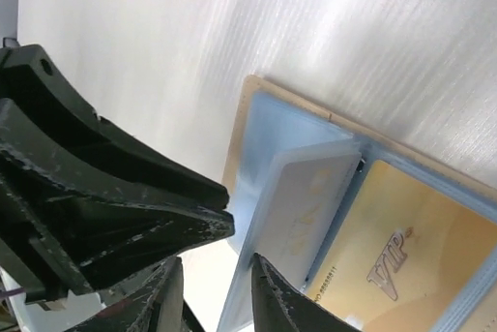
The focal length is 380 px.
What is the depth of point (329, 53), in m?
0.18
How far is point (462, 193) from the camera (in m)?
0.14
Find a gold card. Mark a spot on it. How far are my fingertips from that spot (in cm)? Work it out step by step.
Where the fingertips would meet: at (217, 263), depth ~ 14.9 cm
Gold card: at (408, 247), depth ~ 15.8 cm
Ahead = object depth - fingertip depth = 15.8 - 14.9 = 0.9 cm
Right of the fingertips ~ 8.0 cm
Down from the fingertips ~ -0.6 cm
Straight-line distance = sqrt(ahead**2 + right**2 + down**2) = sqrt(0.9**2 + 8.0**2 + (-0.6)**2) = 8.1 cm
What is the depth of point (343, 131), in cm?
17.5
